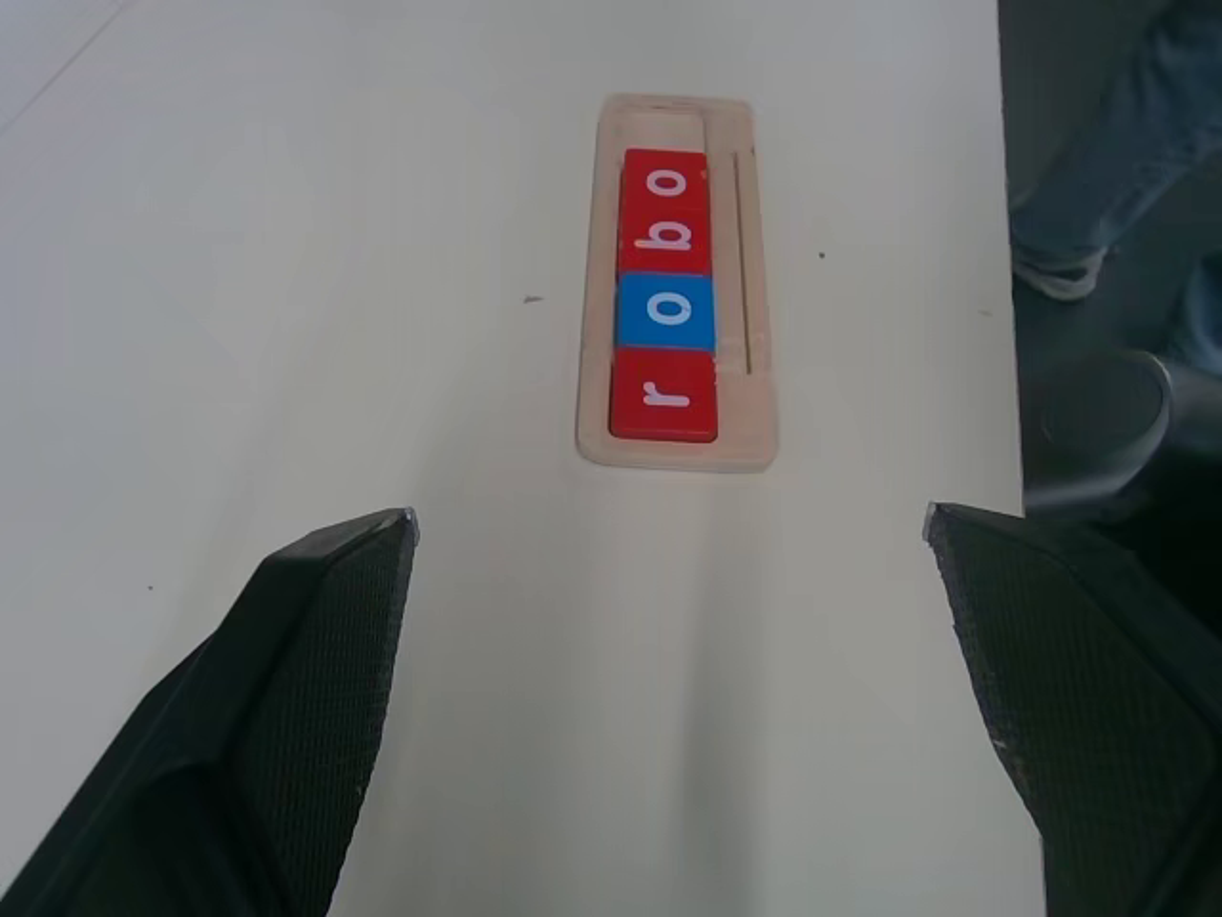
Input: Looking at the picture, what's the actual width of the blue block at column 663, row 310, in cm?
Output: 3.1 cm
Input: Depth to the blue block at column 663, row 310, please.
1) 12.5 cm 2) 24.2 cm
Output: 2)
